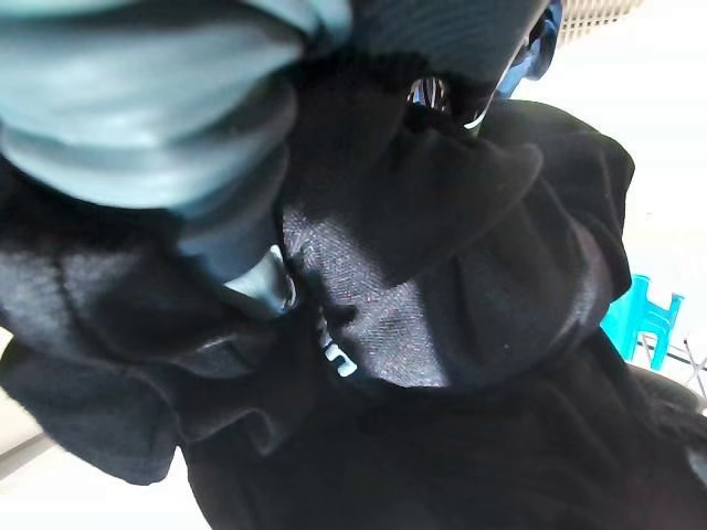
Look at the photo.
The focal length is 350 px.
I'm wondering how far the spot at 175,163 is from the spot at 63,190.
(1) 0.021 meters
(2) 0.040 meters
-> (1) 0.021 meters
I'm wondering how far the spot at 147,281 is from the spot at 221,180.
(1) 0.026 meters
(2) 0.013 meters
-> (1) 0.026 meters
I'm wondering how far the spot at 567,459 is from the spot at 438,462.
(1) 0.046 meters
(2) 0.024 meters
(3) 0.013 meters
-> (1) 0.046 meters
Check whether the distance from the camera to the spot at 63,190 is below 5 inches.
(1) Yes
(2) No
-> (1) Yes
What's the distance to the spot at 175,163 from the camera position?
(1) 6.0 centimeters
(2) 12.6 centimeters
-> (1) 6.0 centimeters
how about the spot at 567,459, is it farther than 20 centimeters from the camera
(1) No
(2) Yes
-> (1) No
